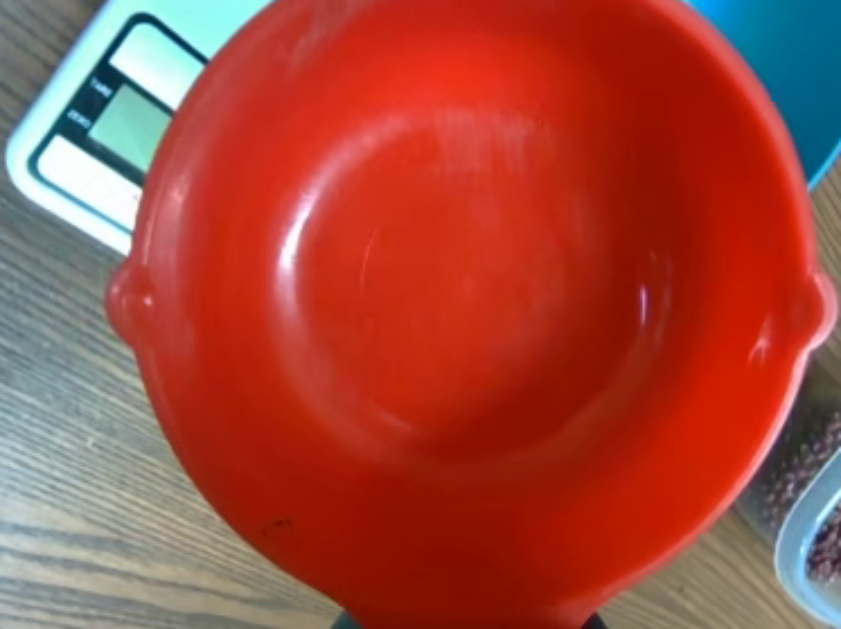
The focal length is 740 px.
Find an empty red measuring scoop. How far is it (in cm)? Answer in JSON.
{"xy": [472, 296], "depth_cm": 9.5}
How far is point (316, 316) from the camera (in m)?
0.093
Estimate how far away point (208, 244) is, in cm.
8.2
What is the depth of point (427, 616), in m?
0.075
